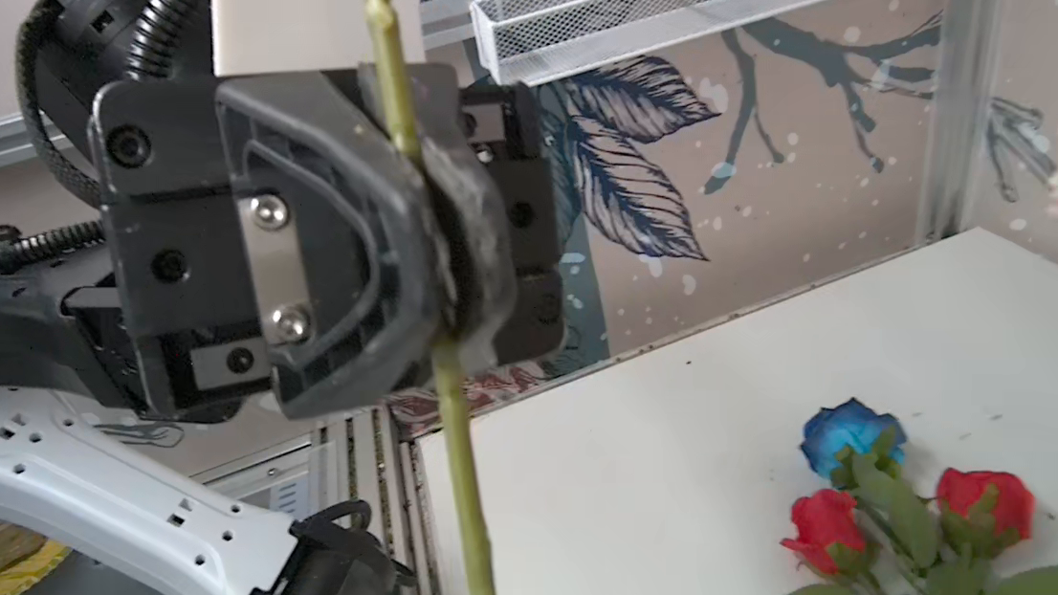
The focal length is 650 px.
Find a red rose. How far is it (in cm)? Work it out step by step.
Location: (826, 510)
Edge pixels: (804, 558), (851, 497)
Size in the image = √((851 - 804)² + (558 - 497)²) = 77 px
Physical size ≈ 5.5 cm
Distance from the camera = focal length × physical size / size in the image = 650 × 5.5 / 77 = 46.4 cm
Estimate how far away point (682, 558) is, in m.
0.514
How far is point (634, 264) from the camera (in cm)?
75.3
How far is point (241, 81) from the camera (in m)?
0.120
